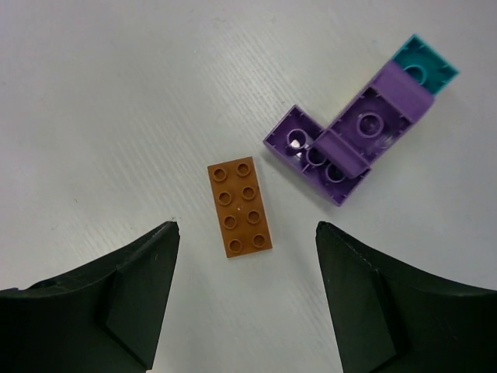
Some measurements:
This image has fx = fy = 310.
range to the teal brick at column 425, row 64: 161 millimeters.
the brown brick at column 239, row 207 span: 62 millimeters.
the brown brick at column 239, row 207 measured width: 31 millimeters.
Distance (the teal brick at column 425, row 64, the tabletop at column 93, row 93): 213 millimeters.
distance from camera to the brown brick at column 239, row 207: 204 millimeters.
